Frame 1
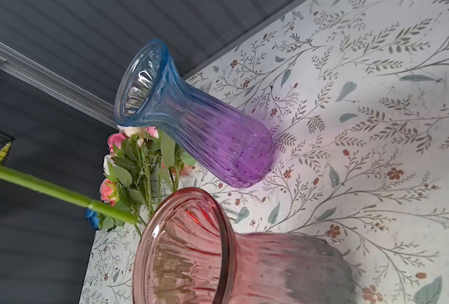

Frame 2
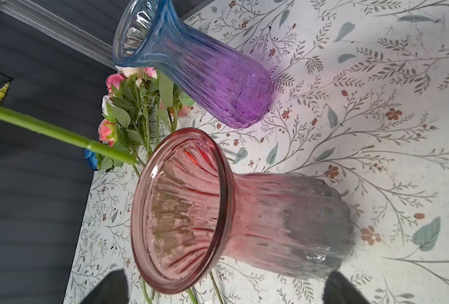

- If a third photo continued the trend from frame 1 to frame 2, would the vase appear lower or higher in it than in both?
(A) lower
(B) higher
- B
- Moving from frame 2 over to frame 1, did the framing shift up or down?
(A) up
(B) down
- A
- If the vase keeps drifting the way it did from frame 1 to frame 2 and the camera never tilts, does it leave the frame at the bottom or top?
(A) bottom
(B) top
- B
